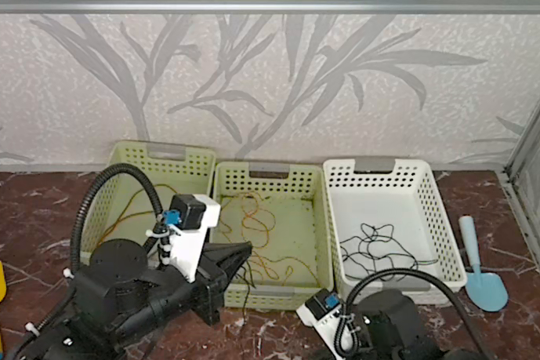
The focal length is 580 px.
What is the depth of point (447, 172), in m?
1.232
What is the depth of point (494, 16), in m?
1.019
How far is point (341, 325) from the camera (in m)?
0.757
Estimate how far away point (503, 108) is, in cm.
117.7
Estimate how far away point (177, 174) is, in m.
1.207
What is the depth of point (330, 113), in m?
1.180
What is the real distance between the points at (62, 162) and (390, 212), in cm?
71.0
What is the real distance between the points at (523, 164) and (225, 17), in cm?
72.1
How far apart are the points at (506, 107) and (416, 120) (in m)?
0.175
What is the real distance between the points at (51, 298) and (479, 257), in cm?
79.2
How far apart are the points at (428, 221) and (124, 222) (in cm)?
59.6
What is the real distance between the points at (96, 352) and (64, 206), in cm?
65.4
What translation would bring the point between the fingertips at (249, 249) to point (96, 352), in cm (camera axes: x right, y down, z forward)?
-16.1, 9.6, -14.0
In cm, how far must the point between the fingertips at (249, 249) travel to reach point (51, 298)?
48.2
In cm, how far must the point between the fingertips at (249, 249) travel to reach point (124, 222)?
48.9
